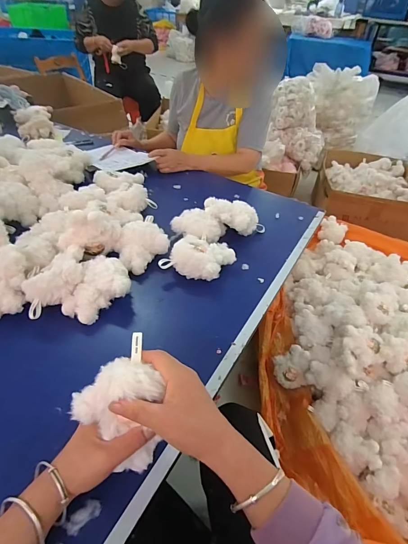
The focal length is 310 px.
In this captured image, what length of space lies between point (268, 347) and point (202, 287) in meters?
0.479

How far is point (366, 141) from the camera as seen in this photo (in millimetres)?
1903

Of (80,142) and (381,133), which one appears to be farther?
(381,133)

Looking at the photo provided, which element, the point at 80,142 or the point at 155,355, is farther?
the point at 80,142

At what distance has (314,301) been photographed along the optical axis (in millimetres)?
1090

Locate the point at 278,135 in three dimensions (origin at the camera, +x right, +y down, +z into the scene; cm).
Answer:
(39.2, -72.1, 164.1)

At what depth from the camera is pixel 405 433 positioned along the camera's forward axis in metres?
0.806

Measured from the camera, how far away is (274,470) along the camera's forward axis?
323mm

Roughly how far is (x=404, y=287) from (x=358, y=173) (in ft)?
2.714

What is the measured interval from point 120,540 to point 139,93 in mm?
2514

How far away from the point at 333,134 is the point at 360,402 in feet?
5.638

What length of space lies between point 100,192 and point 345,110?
69.36 inches

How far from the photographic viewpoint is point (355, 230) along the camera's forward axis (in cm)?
134.5

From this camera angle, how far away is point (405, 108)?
1.765 meters

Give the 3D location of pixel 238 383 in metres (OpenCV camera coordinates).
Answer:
(0.117, 0.375, 1.045)

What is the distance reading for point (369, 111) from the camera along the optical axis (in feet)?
6.335

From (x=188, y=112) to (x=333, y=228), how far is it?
760 millimetres

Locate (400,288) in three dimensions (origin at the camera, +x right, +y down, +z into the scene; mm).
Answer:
(665, 56, 1049)

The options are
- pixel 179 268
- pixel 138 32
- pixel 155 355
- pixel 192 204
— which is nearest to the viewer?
pixel 155 355

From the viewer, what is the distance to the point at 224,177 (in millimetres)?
1004

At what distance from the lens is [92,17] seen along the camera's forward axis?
2021 millimetres

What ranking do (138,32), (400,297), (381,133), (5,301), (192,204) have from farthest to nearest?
(138,32) → (381,133) → (400,297) → (192,204) → (5,301)

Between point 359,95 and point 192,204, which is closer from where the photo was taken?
point 192,204
